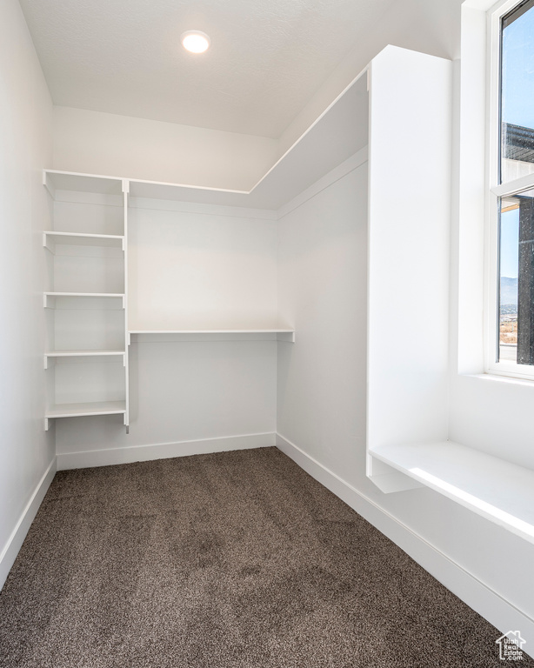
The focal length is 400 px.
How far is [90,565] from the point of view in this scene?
1.79 metres

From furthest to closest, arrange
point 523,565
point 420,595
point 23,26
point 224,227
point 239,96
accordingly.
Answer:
point 224,227, point 239,96, point 23,26, point 420,595, point 523,565

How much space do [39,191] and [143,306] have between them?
40.4 inches

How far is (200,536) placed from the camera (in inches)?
80.3

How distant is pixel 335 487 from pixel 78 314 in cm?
215

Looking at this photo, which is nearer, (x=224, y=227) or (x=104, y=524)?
(x=104, y=524)

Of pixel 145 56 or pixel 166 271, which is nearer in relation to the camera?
pixel 145 56

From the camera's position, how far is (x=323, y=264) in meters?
2.66

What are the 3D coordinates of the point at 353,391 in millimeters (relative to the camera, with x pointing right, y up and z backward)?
(498, -333, -2320)

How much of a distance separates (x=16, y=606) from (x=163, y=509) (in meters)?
0.88

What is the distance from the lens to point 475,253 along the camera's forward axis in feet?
5.25

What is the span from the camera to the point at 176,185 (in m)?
2.78

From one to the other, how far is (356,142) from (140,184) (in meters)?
1.49

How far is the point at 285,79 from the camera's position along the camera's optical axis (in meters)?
2.58

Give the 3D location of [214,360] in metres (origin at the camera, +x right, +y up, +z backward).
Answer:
(-0.43, -0.22, -3.33)

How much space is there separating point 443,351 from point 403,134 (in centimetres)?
86

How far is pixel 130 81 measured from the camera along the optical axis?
2617mm

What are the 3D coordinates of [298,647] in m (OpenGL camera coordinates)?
(0.10, -1.03, -1.33)

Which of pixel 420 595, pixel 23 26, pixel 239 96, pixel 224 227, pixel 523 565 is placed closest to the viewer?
pixel 523 565

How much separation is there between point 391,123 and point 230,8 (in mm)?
1156

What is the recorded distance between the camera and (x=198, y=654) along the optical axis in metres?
1.30

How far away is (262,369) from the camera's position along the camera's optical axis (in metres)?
3.48
